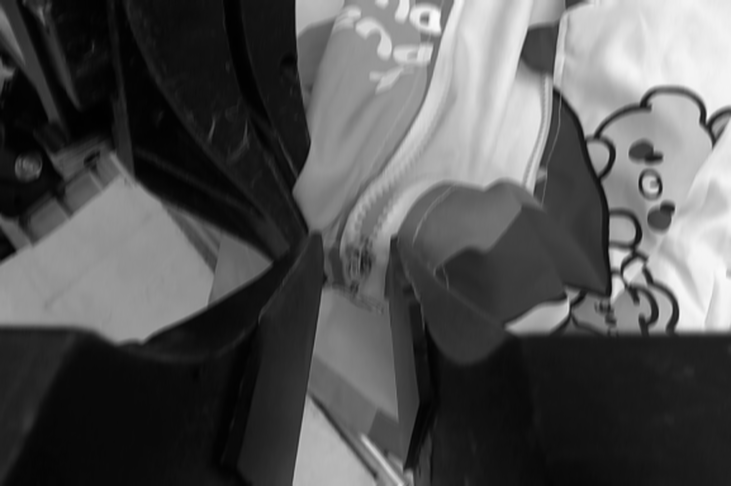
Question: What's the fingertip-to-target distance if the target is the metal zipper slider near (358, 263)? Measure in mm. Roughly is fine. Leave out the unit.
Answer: 17

